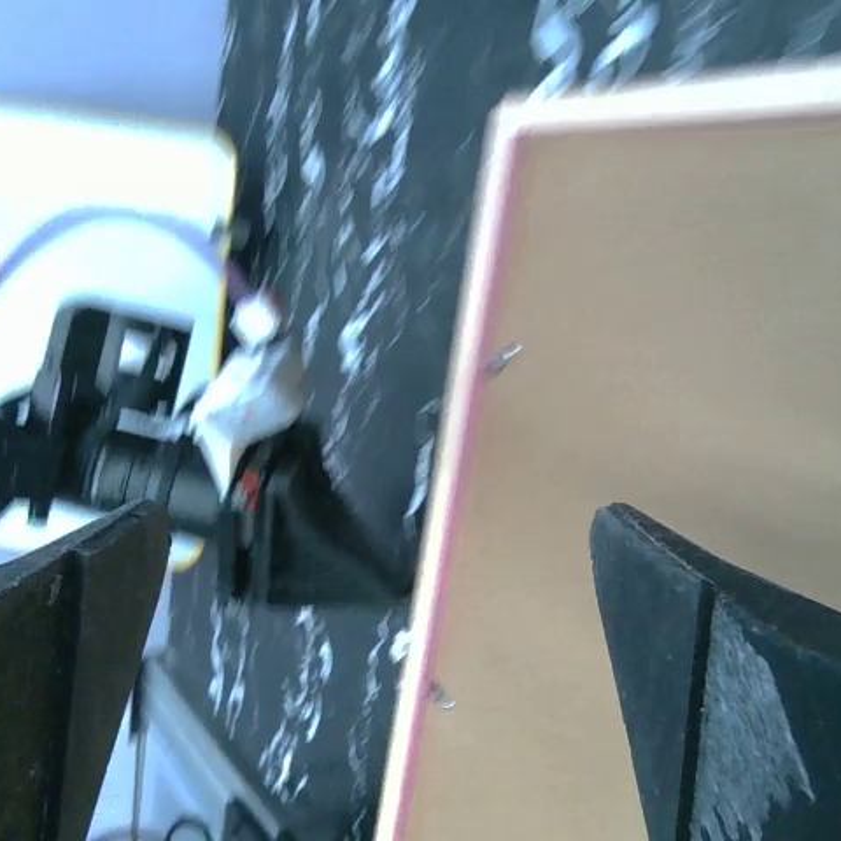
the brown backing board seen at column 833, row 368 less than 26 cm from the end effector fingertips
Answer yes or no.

Yes.

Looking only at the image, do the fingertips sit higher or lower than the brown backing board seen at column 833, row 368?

Lower.

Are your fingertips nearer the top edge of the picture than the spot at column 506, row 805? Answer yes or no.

Yes.

